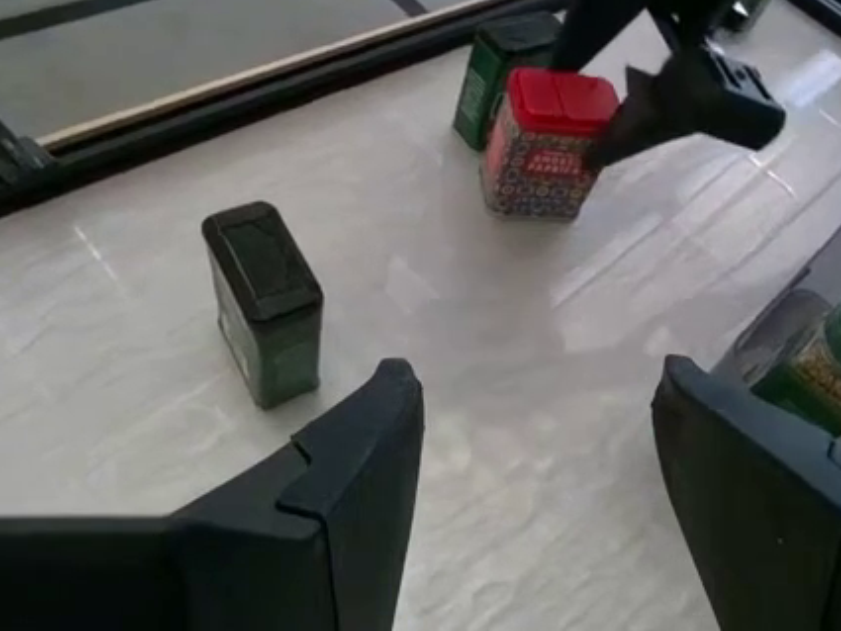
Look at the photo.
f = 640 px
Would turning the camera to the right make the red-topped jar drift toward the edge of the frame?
No
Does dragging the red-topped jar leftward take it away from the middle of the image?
No
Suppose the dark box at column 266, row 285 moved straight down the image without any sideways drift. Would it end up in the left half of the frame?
Yes
